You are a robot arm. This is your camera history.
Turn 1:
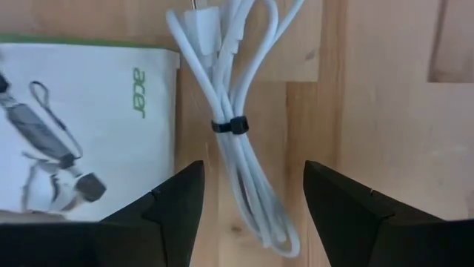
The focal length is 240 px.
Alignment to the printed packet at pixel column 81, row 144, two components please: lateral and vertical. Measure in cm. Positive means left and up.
8, 1
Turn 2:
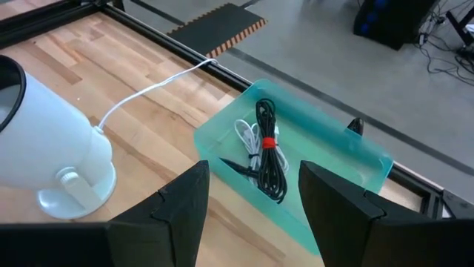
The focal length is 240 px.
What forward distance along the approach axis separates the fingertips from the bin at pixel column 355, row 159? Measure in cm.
27
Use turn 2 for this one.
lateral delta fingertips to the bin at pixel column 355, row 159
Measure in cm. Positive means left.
-19
